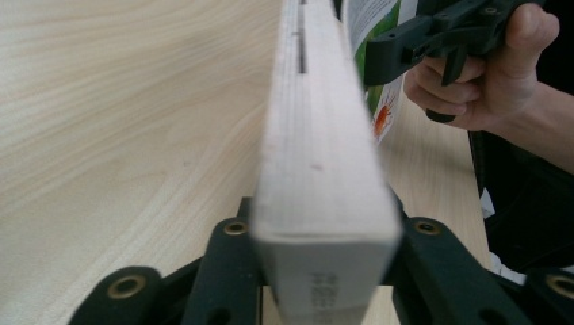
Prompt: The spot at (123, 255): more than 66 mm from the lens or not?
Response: Yes

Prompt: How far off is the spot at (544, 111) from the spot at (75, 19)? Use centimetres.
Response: 40.7 cm

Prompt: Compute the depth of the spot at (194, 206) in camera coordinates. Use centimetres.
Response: 15.8 cm

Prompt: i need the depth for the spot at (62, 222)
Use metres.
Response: 0.126 m

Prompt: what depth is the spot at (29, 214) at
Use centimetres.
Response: 12.2 cm

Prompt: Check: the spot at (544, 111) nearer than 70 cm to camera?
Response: Yes

